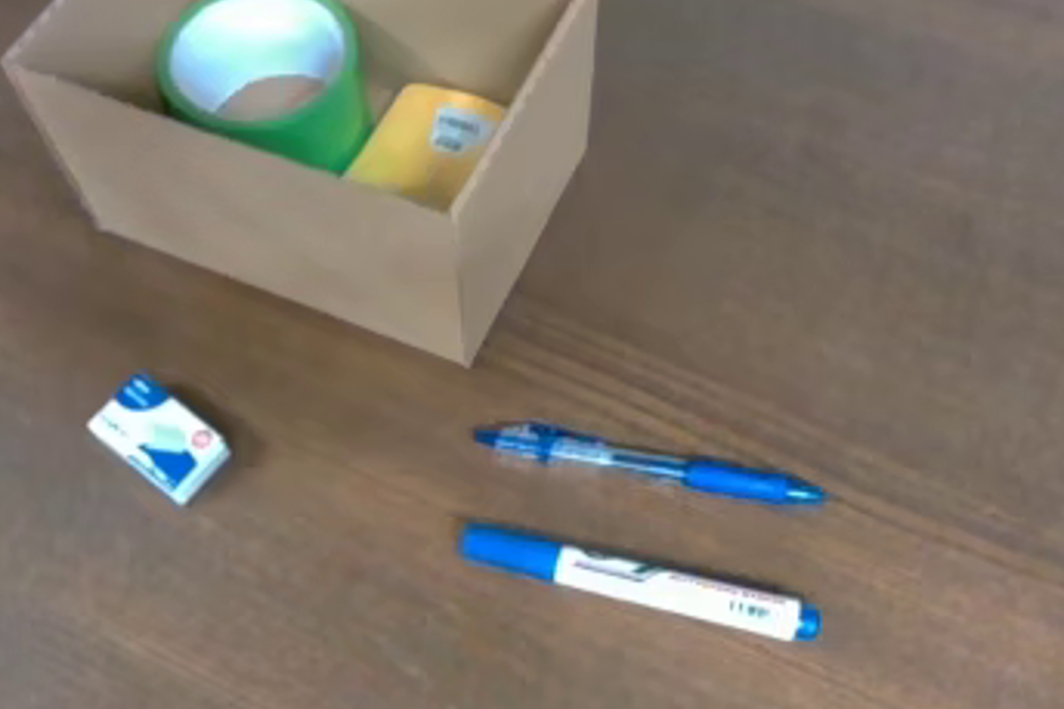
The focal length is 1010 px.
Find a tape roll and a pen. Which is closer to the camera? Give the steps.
Tape roll: at (261, 47), depth: about 47.8 cm
Pen: at (762, 614), depth: about 37.9 cm
Comparison: 37.9 < 47.8
Closer to the camera: pen
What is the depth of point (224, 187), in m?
0.385
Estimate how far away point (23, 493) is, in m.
0.416
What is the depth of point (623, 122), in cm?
49.5
